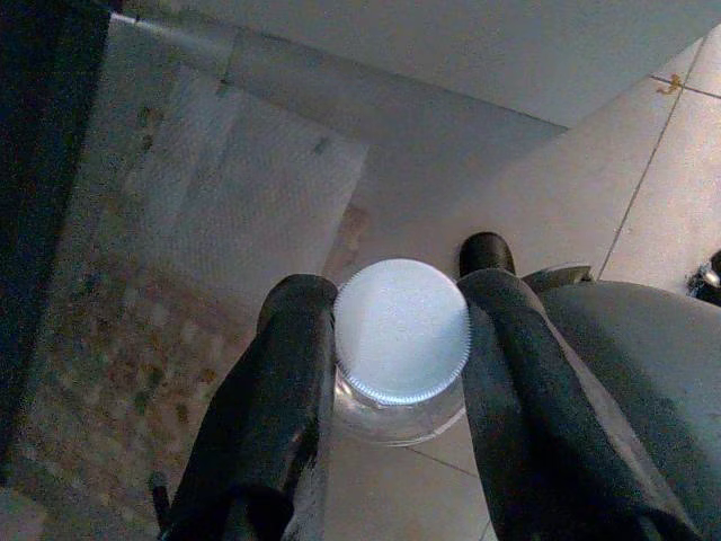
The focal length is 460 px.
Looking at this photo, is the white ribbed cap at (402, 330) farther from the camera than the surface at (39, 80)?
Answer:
Nope.
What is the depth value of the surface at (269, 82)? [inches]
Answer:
Around 24.6 in.
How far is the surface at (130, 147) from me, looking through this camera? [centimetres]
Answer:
Around 66.8 cm.
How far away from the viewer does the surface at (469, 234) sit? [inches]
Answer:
Around 23.9 in.
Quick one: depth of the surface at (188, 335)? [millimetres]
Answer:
Around 686 mm.
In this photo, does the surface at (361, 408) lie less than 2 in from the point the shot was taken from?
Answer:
Nope.
